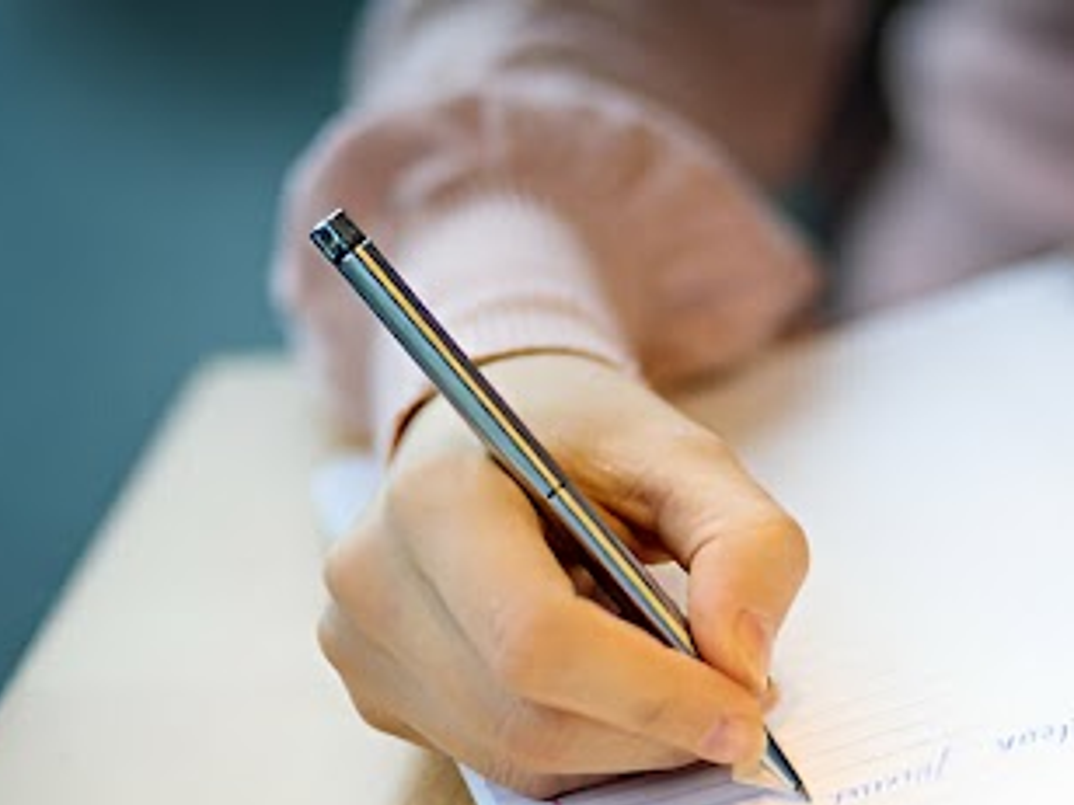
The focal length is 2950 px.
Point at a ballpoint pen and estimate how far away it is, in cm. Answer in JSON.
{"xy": [514, 444], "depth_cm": 50.4}
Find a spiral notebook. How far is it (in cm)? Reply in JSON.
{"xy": [1012, 656], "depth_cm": 52.8}
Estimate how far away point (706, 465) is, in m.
0.521
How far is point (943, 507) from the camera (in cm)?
57.9
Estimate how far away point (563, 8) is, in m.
0.724
